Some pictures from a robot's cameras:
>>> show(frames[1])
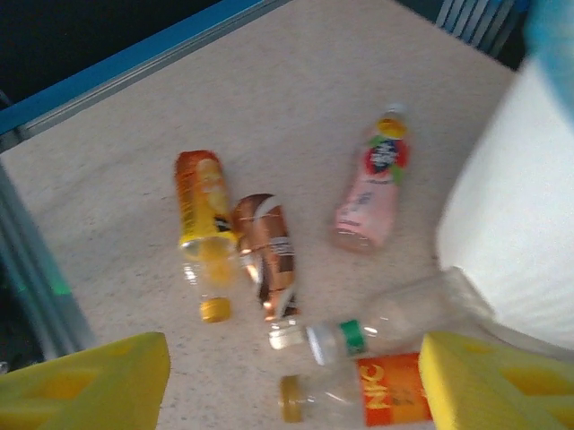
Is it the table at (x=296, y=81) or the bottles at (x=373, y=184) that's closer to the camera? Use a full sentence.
Measured from the camera, the closer of the table at (x=296, y=81) and the bottles at (x=373, y=184) is the bottles.
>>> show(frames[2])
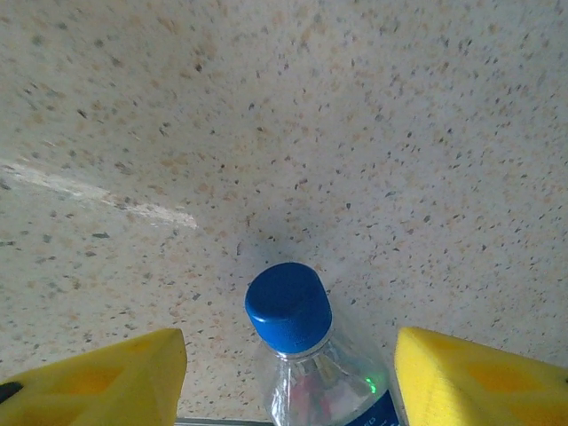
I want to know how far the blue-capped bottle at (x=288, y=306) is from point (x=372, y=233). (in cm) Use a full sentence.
Taking depth into account, the blue-capped bottle at (x=288, y=306) and point (x=372, y=233) are 6.5 cm apart.
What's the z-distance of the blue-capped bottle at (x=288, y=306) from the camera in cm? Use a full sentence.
The blue-capped bottle at (x=288, y=306) has a depth from the camera of 12.3 cm.
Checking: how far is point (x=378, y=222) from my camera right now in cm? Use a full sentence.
The depth of point (x=378, y=222) is 16.6 cm.
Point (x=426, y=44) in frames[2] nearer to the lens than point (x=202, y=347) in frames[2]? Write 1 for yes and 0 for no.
1
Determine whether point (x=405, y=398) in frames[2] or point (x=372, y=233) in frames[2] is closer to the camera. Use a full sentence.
Of point (x=405, y=398) in frames[2] and point (x=372, y=233) in frames[2], the camera is closer to point (x=405, y=398) in frames[2].
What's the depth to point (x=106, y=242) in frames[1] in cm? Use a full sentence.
The estimated depth of point (x=106, y=242) in frames[1] from the camera is 43.8 cm.
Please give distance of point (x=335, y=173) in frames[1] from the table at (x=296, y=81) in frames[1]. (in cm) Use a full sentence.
Point (x=335, y=173) in frames[1] and the table at (x=296, y=81) in frames[1] are 18.8 cm apart.
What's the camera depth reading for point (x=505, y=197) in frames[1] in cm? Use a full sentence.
From the lens, point (x=505, y=197) in frames[1] is about 26.0 cm away.
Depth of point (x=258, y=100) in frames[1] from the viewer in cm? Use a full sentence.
From where the picture was taken, point (x=258, y=100) in frames[1] is about 54.2 cm away.
